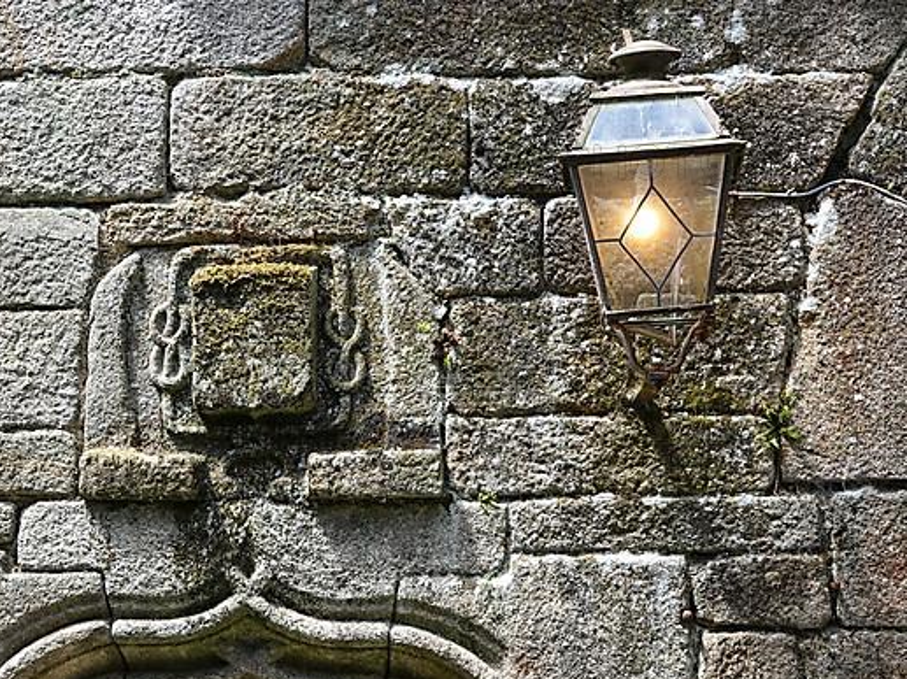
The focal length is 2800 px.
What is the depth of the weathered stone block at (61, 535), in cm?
692.2
